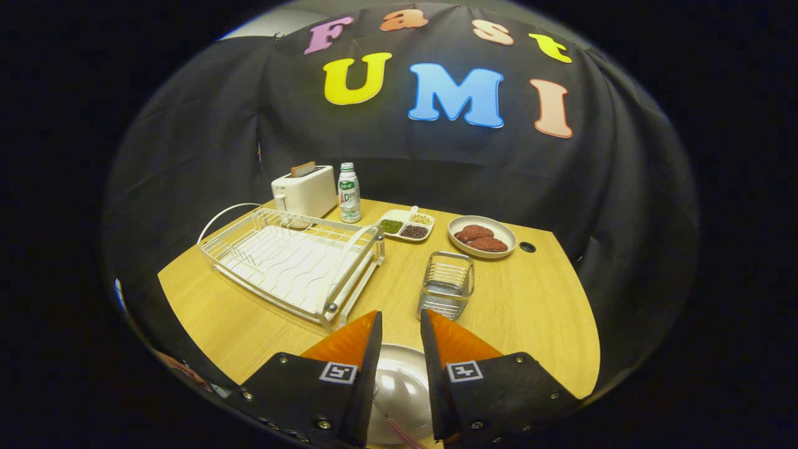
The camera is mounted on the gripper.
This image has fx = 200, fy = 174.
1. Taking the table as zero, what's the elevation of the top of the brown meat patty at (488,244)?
It reaches 1.8 centimeters.
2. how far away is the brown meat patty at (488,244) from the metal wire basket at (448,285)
Approximately 20.7 centimeters.
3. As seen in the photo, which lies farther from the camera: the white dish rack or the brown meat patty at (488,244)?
The brown meat patty lies farther out.
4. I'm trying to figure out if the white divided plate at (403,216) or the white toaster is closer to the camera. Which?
I'd say the white toaster.
